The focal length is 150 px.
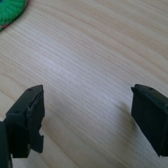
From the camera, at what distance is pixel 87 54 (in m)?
0.133

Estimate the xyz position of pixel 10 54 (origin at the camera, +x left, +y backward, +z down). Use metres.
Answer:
(0.065, -0.130, -0.026)

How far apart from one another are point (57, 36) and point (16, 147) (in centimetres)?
10.4

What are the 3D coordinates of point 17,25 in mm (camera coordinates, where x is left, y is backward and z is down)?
(65, -144, -57)

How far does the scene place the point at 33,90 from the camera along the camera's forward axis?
0.083m

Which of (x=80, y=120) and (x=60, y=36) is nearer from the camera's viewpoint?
(x=80, y=120)

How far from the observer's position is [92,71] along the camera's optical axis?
126 millimetres

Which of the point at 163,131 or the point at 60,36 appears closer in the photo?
the point at 163,131

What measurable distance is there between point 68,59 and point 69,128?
0.186ft

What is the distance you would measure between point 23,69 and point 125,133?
0.093 m

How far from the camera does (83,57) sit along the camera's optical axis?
0.430 feet

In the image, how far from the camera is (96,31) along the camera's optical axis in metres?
0.144

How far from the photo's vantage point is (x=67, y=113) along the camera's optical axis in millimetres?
111

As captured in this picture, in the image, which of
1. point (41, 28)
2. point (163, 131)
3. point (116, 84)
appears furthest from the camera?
point (41, 28)

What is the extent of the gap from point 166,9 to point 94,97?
12.3cm

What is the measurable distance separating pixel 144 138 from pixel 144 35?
9.2 centimetres

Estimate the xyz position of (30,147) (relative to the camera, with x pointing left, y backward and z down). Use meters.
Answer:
(0.024, -0.066, 0.028)

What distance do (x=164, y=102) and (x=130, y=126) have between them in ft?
0.145

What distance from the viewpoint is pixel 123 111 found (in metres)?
0.114

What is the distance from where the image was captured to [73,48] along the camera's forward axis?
13.5 cm

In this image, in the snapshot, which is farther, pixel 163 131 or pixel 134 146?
pixel 134 146

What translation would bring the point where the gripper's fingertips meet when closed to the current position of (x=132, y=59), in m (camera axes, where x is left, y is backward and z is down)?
(-0.039, -0.020, -0.028)

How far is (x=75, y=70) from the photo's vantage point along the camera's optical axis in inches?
4.96

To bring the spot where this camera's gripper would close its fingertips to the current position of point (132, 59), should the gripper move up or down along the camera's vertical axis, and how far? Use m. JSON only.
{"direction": "up", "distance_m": 0.027}

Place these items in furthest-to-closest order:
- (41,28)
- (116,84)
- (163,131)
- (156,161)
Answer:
(41,28)
(116,84)
(156,161)
(163,131)

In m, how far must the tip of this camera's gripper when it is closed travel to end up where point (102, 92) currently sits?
0.013

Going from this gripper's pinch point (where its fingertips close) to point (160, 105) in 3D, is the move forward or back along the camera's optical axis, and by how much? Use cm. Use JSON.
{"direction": "back", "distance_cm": 4.2}
